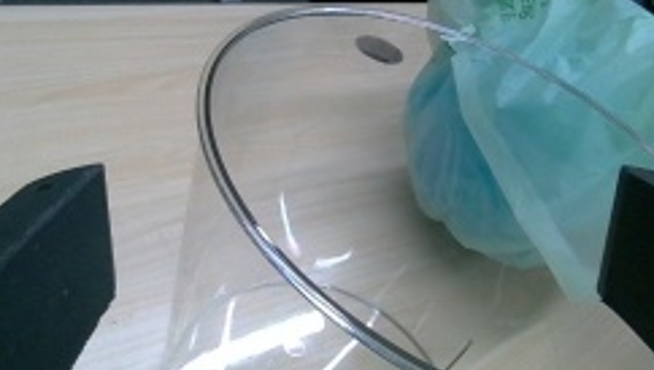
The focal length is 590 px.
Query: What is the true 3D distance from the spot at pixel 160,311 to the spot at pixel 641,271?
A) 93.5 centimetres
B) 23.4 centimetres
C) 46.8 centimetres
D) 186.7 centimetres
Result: B
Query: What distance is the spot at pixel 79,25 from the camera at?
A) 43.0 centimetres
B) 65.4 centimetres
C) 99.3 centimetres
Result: A
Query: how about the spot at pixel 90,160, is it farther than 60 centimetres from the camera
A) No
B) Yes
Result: A
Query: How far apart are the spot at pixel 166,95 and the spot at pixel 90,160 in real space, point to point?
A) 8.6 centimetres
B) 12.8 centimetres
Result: A
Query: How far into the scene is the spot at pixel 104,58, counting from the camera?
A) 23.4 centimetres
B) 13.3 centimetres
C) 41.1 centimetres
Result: C
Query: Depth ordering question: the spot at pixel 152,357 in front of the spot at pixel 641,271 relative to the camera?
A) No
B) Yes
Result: A
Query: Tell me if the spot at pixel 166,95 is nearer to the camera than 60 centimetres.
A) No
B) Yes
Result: B
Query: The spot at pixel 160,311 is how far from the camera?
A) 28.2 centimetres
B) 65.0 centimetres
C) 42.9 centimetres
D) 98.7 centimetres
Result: A
